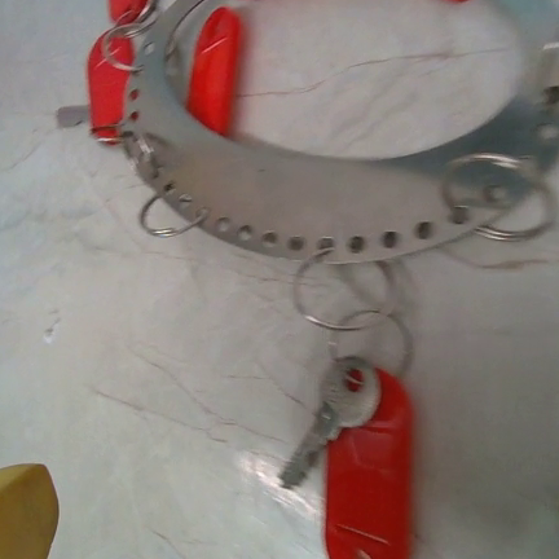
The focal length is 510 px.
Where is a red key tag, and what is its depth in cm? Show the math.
Location: (370, 457)
Edge pixels: (326, 481), (412, 481)
Span in pixels = 412 − 326 = 86 px
Physical span ≈ 2.0 cm
Distance = focal length × physical span ÷ span in pixels = 510 × 2.0 ÷ 86 = 11.9 cm
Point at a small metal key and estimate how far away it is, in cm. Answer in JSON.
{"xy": [350, 390], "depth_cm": 12.2}
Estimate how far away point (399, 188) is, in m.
0.121
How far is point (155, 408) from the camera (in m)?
0.154
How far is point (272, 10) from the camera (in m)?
0.152
